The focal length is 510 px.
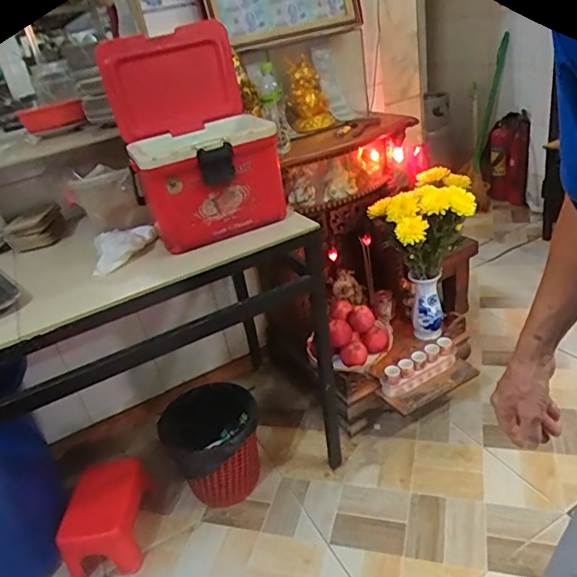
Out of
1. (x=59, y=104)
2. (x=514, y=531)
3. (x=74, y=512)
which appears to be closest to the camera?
(x=514, y=531)

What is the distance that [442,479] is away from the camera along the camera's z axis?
1274 millimetres

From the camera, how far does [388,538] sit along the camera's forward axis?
1.17 meters

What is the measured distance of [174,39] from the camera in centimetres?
102.6

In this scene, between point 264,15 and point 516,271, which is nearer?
point 264,15

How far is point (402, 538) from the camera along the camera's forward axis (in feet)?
3.82

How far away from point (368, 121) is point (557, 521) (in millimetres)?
1077

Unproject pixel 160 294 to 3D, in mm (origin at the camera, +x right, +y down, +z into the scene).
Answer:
(-239, 11, 948)

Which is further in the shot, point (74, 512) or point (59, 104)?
point (59, 104)

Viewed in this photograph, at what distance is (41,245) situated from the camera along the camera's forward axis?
123.6 centimetres

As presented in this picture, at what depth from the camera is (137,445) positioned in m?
1.58

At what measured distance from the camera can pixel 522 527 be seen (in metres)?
1.14

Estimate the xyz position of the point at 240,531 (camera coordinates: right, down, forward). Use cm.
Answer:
(-11.7, 59.6, 124.6)

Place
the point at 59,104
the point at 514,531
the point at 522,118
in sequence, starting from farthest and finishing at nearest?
the point at 522,118, the point at 59,104, the point at 514,531

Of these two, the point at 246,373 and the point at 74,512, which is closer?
the point at 74,512

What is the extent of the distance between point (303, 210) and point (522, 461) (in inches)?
33.41

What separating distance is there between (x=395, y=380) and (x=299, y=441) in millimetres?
331

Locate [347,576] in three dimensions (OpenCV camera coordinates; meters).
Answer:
(0.129, 0.627, 1.108)

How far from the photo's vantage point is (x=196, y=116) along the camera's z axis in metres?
1.09

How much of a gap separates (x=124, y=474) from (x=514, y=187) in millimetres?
2169

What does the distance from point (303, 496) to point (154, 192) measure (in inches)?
33.26

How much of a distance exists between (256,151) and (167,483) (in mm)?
959

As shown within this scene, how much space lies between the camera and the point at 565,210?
454 mm
